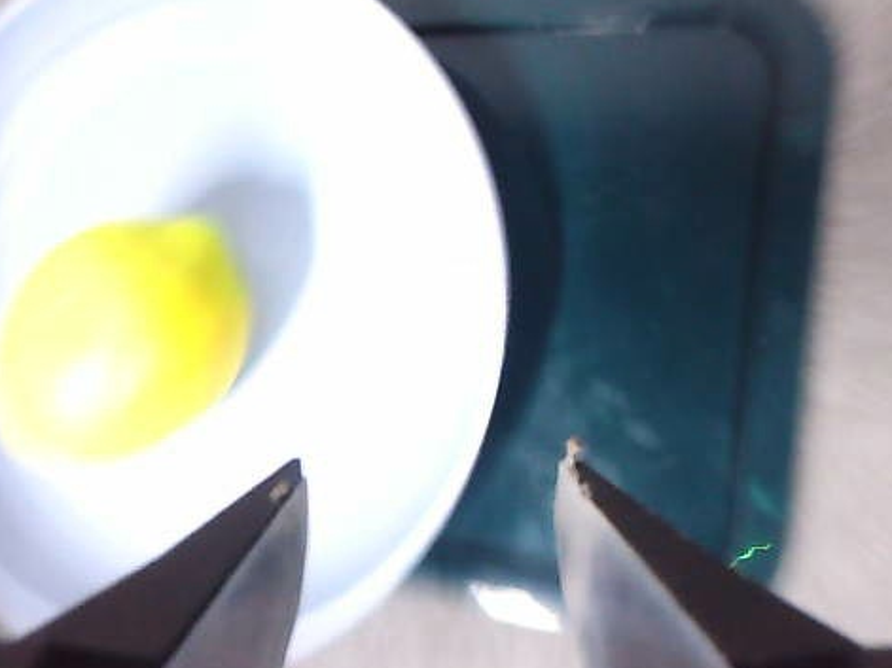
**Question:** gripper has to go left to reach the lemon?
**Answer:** yes

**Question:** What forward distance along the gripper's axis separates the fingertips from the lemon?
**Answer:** 8cm

